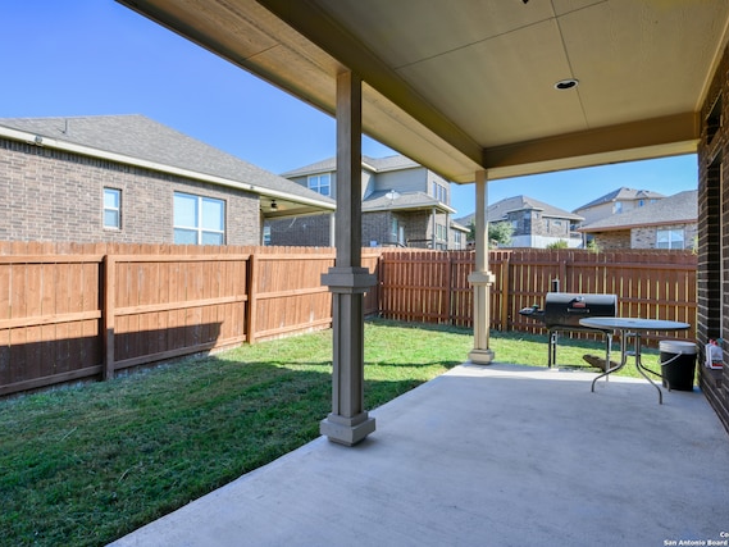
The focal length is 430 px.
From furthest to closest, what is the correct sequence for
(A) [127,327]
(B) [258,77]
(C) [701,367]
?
1. (A) [127,327]
2. (C) [701,367]
3. (B) [258,77]

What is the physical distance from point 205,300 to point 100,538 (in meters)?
4.53

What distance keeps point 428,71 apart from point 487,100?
0.84 meters

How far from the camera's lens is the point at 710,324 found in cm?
396

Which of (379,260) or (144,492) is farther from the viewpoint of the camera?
(379,260)

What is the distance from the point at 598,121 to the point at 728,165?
147 centimetres

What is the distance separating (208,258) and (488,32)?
4.90 m

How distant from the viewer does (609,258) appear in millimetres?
8225

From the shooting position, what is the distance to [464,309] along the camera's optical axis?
9.71 m

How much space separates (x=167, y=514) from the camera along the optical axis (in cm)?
218

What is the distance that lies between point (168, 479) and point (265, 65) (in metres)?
2.62

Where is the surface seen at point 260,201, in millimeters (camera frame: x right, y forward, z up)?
(-2840, 11802, 1963)

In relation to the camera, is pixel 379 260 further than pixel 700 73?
Yes

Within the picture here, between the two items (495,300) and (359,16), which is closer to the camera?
(359,16)

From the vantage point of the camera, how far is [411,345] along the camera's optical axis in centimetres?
717

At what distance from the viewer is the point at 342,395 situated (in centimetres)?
300

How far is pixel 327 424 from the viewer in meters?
3.05

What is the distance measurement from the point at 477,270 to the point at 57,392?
4.99m

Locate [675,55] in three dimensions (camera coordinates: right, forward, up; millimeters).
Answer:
(2240, 3103, 1566)

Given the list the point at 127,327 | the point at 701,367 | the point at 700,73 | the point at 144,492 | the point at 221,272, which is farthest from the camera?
the point at 221,272

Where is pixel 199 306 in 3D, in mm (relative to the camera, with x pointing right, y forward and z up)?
(-2373, 6188, -480)

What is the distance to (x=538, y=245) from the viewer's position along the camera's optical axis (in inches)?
1237

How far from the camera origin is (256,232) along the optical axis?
35.1 ft
